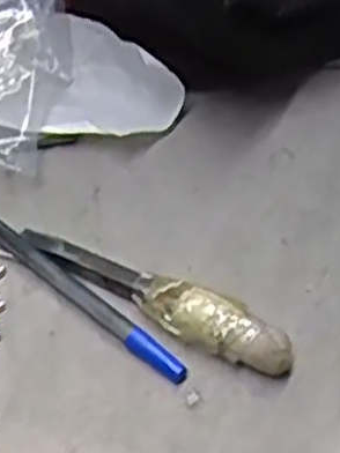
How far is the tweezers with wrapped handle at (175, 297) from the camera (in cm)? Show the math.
Opposite edges: (26, 238), (293, 355)
Real size ≈ 10.7 cm
Apparent size = √((293 − 26)² + (355 − 238)²) = 292 px
Focal length ≈ 880 px
Distance = focal length × real size / apparent size = 880 × 10.7 / 292 = 32.2 cm
